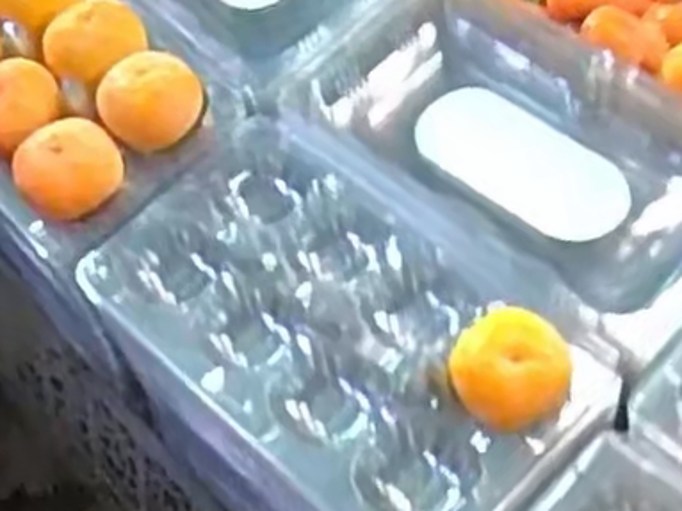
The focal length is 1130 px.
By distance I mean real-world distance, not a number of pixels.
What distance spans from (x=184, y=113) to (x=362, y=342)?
0.181 metres

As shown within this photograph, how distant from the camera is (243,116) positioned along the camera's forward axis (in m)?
0.667

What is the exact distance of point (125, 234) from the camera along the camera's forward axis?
63.5cm

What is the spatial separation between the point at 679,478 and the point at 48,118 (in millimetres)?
400

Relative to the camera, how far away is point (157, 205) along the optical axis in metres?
0.638

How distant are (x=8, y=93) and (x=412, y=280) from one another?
265 mm

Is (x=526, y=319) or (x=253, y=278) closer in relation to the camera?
(x=526, y=319)

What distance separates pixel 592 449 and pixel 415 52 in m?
0.289

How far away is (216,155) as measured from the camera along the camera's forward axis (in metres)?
0.655

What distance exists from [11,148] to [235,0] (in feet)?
0.613

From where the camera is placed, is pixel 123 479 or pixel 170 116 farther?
pixel 123 479

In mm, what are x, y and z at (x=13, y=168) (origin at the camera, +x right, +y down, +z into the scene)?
(-186, -49, 644)

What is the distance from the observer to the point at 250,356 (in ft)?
1.976

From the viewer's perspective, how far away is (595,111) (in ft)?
2.166

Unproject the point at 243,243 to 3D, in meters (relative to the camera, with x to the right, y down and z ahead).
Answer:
(-0.053, -0.007, 0.617)

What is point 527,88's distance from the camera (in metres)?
0.665

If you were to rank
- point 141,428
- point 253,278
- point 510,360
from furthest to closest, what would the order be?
point 141,428 → point 253,278 → point 510,360

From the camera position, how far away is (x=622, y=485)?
494mm

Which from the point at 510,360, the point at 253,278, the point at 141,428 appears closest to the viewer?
the point at 510,360

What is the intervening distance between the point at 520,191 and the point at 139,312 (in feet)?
0.783

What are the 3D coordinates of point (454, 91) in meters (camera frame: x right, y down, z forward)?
(0.067, -0.097, 0.674)

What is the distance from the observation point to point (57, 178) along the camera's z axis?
2.095 ft
